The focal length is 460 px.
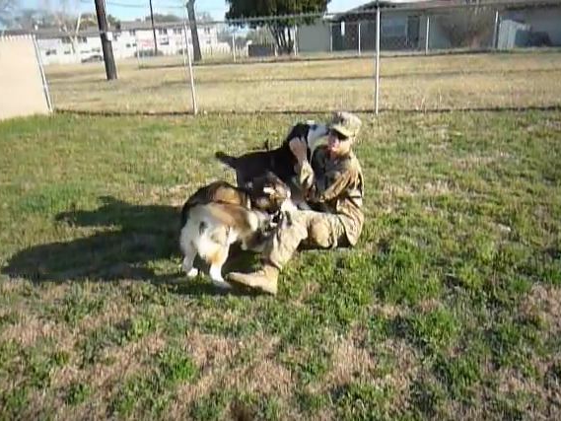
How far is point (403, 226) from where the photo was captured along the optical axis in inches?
142

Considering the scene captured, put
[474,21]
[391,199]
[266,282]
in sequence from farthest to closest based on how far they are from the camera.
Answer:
[474,21]
[391,199]
[266,282]

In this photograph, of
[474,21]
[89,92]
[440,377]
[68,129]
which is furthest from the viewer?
[474,21]

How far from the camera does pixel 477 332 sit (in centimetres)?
233

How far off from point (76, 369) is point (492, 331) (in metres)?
2.12

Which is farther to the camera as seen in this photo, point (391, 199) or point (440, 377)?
point (391, 199)

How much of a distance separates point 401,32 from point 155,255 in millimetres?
30607

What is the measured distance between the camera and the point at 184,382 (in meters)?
2.14

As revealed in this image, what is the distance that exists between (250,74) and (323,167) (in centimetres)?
1412

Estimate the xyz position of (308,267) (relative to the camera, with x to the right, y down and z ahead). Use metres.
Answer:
(0.19, 0.38, 3.04)

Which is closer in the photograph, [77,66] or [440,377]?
[440,377]

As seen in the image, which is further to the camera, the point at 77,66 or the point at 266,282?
the point at 77,66

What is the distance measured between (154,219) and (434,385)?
9.17ft

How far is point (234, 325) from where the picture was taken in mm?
2507

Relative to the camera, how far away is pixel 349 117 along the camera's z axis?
114 inches

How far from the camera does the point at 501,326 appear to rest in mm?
2354

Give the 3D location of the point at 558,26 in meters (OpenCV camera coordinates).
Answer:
(15.86, -10.52, 25.27)

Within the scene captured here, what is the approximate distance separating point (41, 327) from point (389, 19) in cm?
3176

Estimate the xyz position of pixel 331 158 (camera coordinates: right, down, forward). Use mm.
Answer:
(349, -355, 3077)

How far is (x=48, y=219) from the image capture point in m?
4.23

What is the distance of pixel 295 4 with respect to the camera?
98.4ft

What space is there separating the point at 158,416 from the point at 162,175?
11.9 feet

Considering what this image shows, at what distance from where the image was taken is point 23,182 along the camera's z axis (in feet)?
18.0
